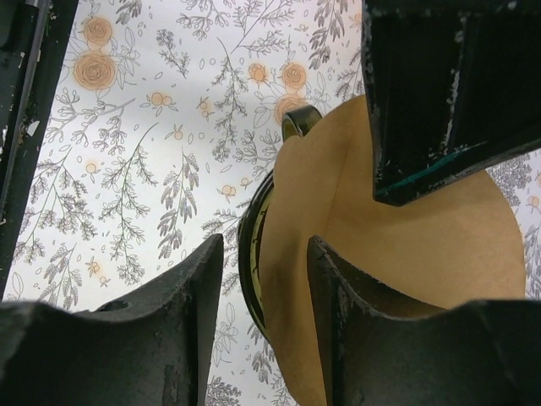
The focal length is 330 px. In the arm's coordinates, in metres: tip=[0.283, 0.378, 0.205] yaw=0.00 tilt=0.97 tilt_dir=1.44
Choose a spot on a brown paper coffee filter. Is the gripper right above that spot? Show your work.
Brown paper coffee filter: pixel (448, 249)
Going straight down, the gripper lands at: (230, 235)
Gap right in the image: about 0.073 m
Gap up in the image: about -0.003 m
Image right, in the arm's axes = (cos(yaw), sin(yaw)) = (cos(0.00), sin(0.00)) = (1.000, 0.000)
Image up, in the arm's axes = (-sin(yaw), cos(yaw)) = (0.000, 1.000)
Move = gap right * image right + gap up * image up = 0.073 * (1.000, 0.000) + (-0.003) * (0.000, 1.000) = (0.073, -0.003) m
New position = tip + move = (0.283, 0.378) + (0.073, -0.003) = (0.356, 0.375) m
Length of the move = sqrt(0.073^2 + (-0.003)^2) = 0.073 m
Lined up (within 0.02 m)? 0.073 >= 0.02, so no
